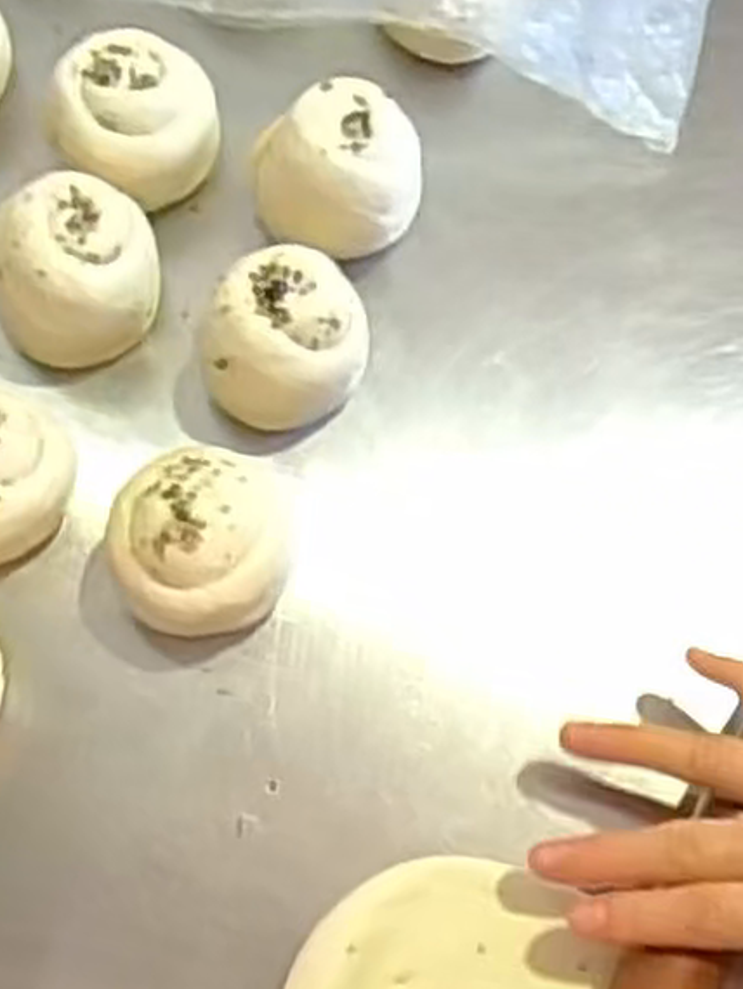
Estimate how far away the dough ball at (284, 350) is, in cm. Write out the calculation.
Opposite edges: (284, 244), (284, 434)
Actual span ≈ 7.1 cm
Apparent span = 434 - 244 = 190 px
Focal length ≈ 1340 px
Depth = focal length * actual span / apparent span = 1340 * 7.1 / 190 = 50.1 cm
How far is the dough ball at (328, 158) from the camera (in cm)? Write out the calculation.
Opposite edges: (343, 75), (343, 263)
Actual span ≈ 7.3 cm
Apparent span = 263 - 75 = 188 px
Depth = focal length * actual span / apparent span = 1340 * 7.3 / 188 = 52.0 cm
